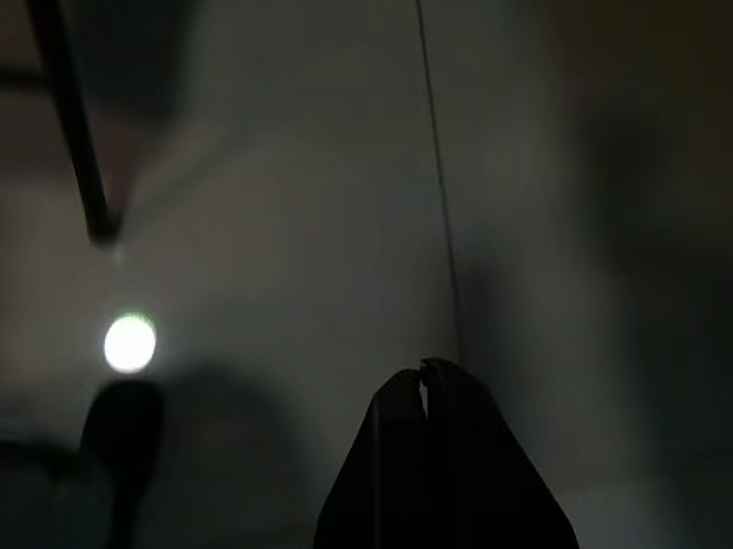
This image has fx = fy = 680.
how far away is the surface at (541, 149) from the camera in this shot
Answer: 79 cm
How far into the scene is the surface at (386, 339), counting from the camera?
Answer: 71 cm
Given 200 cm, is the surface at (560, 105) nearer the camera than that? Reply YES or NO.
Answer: YES
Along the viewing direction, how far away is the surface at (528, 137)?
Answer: 79 cm
